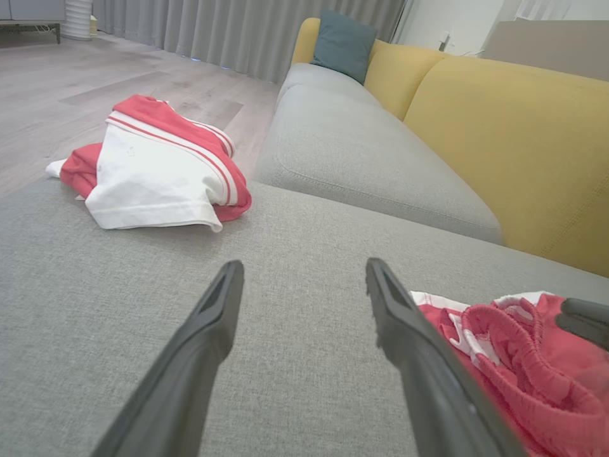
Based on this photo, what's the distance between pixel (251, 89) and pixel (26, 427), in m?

It's about 3.014 m.

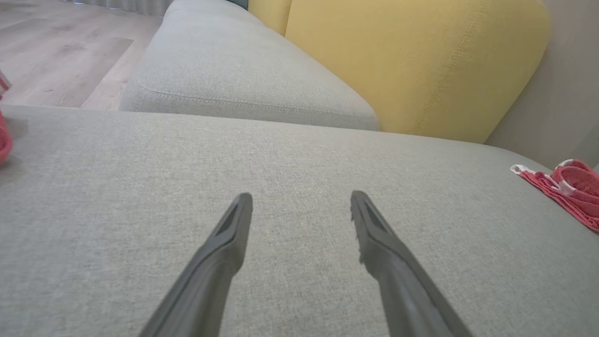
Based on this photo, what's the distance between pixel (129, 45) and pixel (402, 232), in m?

It's about 2.164 m.

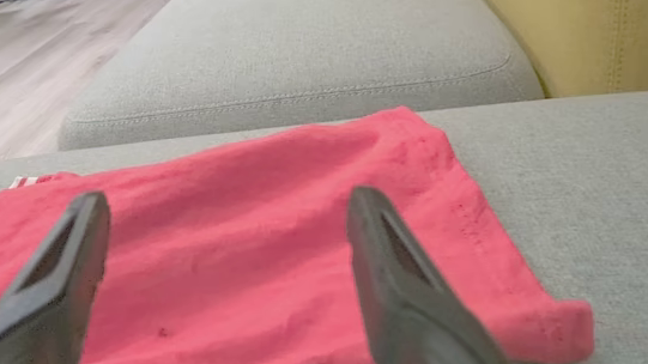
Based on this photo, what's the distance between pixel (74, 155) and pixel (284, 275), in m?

It's about 0.315 m.

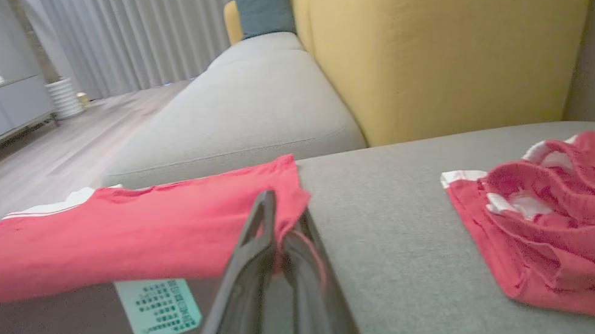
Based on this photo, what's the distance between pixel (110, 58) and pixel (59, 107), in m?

It's about 0.960 m.

